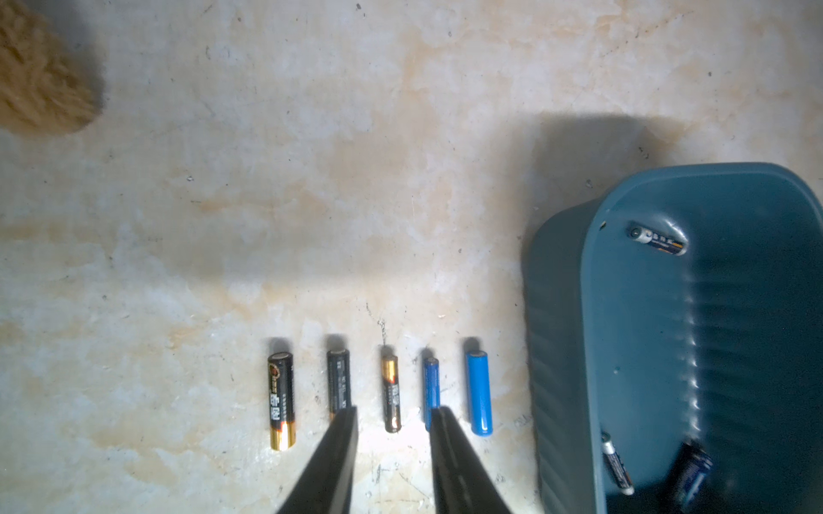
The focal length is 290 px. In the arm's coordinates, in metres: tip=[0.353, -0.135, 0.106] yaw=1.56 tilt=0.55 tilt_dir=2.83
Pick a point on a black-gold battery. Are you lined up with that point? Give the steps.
Black-gold battery: at (390, 361)
Spot straight below the gripper: (377, 350)
Offset right in the image ~ 0.007 m
Offset up in the image ~ -0.005 m
Image right, in the arm's axes = (cos(yaw), sin(yaw)) = (cos(1.56), sin(1.56)) = (0.011, 1.000)
Image up, in the arm's axes = (-sin(yaw), cos(yaw)) = (-1.000, 0.011)
Move = offset right * image right + offset up * image up = 0.007 * (0.011, 1.000) + (-0.005) * (-1.000, 0.011) = (0.005, 0.007) m
Goal = tip + move = (0.353, -0.135) + (0.005, 0.007) = (0.358, -0.128) m
Distance to move = sqrt(0.005**2 + 0.007**2) = 0.009 m
Lined up (within 0.02 m)? 0.009 < 0.02, so yes
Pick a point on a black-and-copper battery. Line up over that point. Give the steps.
Black-and-copper battery: at (281, 361)
Spot straight below the gripper: (377, 350)
Offset right in the image ~ -0.055 m
Offset up in the image ~ -0.001 m
Image right, in the arm's axes = (cos(yaw), sin(yaw)) = (cos(1.56), sin(1.56)) = (0.011, 1.000)
Image up, in the arm's axes = (-sin(yaw), cos(yaw)) = (-1.000, 0.011)
Move = offset right * image right + offset up * image up = -0.055 * (0.011, 1.000) + (-0.001) * (-1.000, 0.011) = (0.000, -0.055) m
Goal = tip + move = (0.353, -0.135) + (0.000, -0.055) = (0.353, -0.190) m
Distance to move = sqrt(0.000**2 + (-0.055)**2) = 0.055 m
Lined up before the move (within 0.02 m)? 0.055 >= 0.02, so no
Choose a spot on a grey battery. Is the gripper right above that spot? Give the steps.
Grey battery: at (641, 234)
Spot straight below the gripper: (377, 350)
Offset right in the image ~ 0.186 m
Offset up in the image ~ 0.071 m
Image right, in the arm's axes = (cos(yaw), sin(yaw)) = (cos(1.56), sin(1.56)) = (0.011, 1.000)
Image up, in the arm's axes = (-sin(yaw), cos(yaw)) = (-1.000, 0.011)
Move = offset right * image right + offset up * image up = 0.186 * (0.011, 1.000) + 0.071 * (-1.000, 0.011) = (-0.069, 0.187) m
Goal = tip + move = (0.353, -0.135) + (-0.069, 0.187) = (0.284, 0.052) m
Distance to move = sqrt((-0.069)**2 + 0.187**2) = 0.199 m
Lined up (within 0.02 m)? 0.199 >= 0.02, so no
